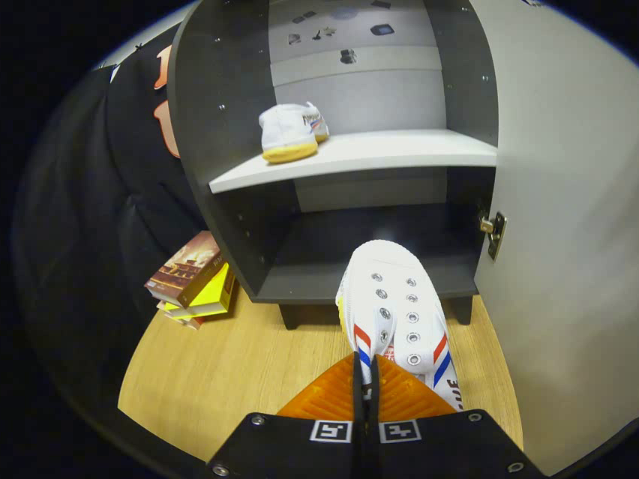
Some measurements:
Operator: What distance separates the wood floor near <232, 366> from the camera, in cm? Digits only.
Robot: 37.7
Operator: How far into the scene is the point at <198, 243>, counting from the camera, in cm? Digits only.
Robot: 59.0
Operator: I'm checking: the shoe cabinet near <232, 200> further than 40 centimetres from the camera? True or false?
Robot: False.
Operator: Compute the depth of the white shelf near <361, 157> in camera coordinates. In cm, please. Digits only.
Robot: 22.2
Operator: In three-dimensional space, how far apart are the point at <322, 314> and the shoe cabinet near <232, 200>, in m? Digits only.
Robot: 0.278
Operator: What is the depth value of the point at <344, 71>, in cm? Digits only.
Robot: 37.4
